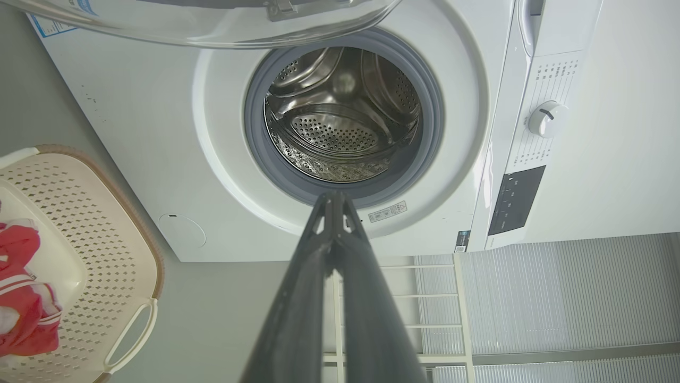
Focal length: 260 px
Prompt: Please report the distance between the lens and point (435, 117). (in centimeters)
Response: Around 43.0 cm.

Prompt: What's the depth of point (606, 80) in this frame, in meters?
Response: Somewhere near 0.393 m.

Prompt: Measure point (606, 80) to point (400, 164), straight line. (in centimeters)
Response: 35.4 cm

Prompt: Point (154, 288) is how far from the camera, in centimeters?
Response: I'd say 43.9 cm.

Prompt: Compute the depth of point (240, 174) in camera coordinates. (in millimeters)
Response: It's 517 mm away.

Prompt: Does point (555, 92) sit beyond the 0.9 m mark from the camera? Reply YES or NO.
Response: NO

